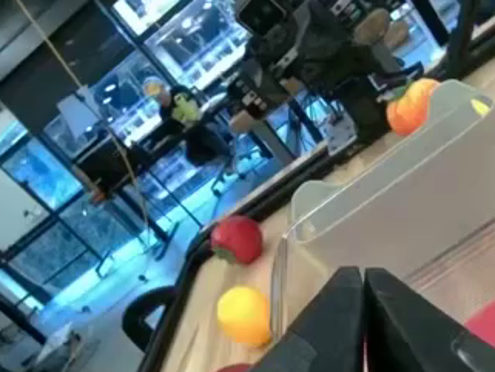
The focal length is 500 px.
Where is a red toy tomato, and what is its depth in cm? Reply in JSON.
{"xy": [236, 238], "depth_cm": 66.0}
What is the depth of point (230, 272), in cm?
70.9
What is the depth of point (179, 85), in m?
3.990
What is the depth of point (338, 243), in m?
0.394
